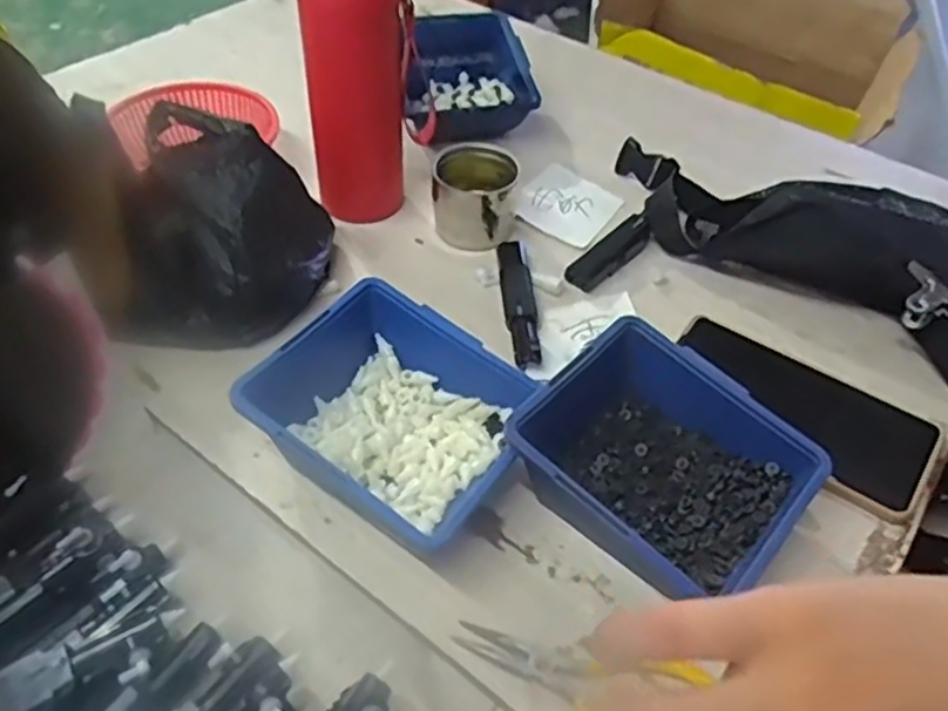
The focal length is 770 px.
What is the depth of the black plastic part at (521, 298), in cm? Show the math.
Edges: (508, 241), (529, 368)
True size ~ 9.1 cm
Apparent size = sqrt((529 - 508)**2 + (368 - 241)**2) = 129 px
Depth = focal length * true size / apparent size = 770 * 9.1 / 129 = 54.3 cm
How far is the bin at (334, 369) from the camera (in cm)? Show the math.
Edges: (290, 339), (494, 485)
True size ~ 14.1 cm
Apparent size = sqrt((494 - 290)**2 + (485 - 339)**2) = 251 px
Depth = focal length * true size / apparent size = 770 * 14.1 / 251 = 43.3 cm
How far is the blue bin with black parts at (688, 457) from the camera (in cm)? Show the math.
Edges: (551, 380), (779, 550)
True size ~ 15.5 cm
Apparent size = sqrt((779 - 551)**2 + (550 - 380)**2) = 284 px
Depth = focal length * true size / apparent size = 770 * 15.5 / 284 = 42.0 cm
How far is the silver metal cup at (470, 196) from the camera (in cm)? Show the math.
Edges: (475, 142), (475, 251)
True size ~ 8.4 cm
Apparent size = 251 - 142 = 109 px
Depth = focal length * true size / apparent size = 770 * 8.4 / 109 = 59.3 cm
